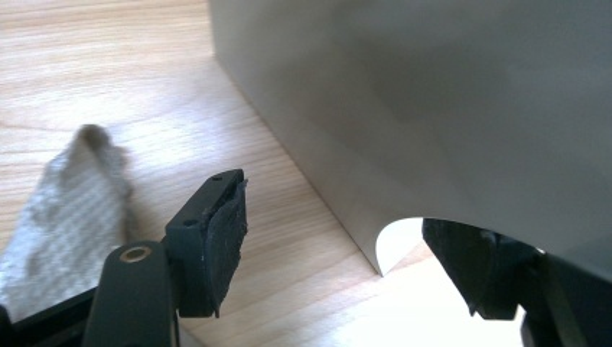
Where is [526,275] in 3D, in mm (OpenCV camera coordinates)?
(46, 21, 65)

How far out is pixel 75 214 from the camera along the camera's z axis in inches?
3.88

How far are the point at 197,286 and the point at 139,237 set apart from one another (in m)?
0.080

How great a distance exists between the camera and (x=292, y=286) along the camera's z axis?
14.1cm

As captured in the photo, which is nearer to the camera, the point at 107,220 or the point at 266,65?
the point at 107,220

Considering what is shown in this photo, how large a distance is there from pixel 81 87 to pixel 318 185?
0.116 m

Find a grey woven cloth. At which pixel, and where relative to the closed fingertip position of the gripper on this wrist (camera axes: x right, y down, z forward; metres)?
[64, 210], offset (-0.086, 0.004, -0.016)

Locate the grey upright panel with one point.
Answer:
[435,109]

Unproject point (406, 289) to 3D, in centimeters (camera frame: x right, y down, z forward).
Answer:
(4.9, 5.6, 15.2)

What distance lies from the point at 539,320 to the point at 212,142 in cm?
13.2

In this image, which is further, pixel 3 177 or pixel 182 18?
pixel 182 18

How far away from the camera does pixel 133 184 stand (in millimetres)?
136

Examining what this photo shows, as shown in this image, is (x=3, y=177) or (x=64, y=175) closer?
(x=64, y=175)

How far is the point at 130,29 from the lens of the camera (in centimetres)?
15.1

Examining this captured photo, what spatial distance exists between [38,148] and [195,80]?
7.2 centimetres

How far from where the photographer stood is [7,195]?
125mm

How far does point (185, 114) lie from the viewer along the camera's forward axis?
0.147 meters

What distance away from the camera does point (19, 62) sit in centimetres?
13.7

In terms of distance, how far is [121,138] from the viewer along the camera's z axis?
5.48 inches
